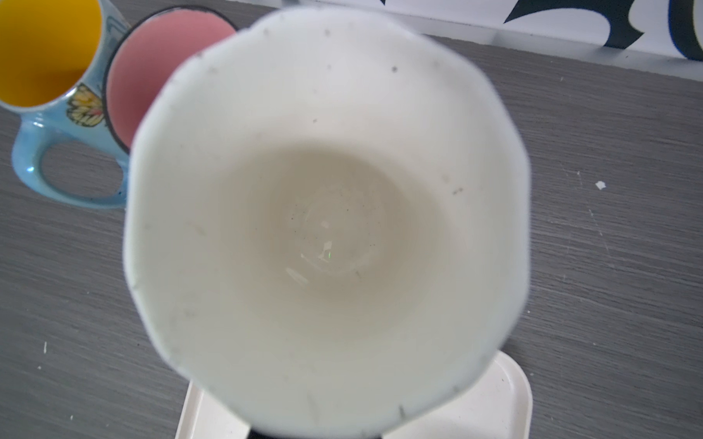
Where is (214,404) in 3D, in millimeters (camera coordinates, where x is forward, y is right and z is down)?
(216, -121, 154)

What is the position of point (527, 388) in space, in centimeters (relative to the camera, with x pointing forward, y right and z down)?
(21.3, 13.5, 12.3)

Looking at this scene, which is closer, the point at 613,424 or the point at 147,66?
the point at 147,66

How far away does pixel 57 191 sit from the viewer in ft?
0.524

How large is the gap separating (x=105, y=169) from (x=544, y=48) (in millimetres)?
458

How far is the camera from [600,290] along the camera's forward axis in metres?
0.238

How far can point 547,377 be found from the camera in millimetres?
227

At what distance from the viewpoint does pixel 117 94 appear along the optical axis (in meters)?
0.136

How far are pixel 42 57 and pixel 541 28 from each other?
42.5cm

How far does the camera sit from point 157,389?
218mm

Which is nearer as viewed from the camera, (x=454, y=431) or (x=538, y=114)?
(x=454, y=431)

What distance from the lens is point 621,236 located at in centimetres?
24.5

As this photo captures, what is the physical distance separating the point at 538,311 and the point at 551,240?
59 mm

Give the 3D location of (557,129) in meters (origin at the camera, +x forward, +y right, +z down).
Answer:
(0.259, 0.185, -0.077)

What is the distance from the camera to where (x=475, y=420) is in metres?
0.218

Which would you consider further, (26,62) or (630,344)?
(630,344)

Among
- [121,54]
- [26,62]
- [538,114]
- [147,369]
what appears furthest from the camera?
[538,114]

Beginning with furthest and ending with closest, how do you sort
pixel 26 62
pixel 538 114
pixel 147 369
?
pixel 538 114 > pixel 147 369 > pixel 26 62

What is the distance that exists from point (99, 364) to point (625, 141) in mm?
517

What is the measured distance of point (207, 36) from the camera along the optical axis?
0.466 feet

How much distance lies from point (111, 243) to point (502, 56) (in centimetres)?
41.8

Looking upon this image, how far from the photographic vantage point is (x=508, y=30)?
290 mm

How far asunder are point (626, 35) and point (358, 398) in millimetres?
392
